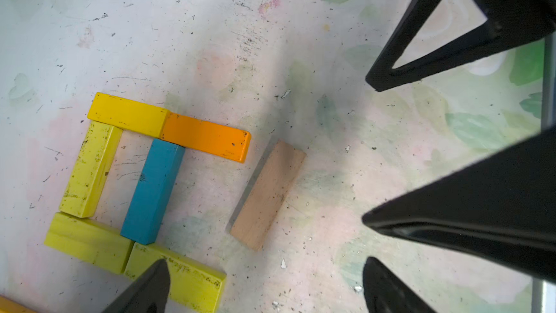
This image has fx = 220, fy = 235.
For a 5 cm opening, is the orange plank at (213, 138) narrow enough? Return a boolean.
true

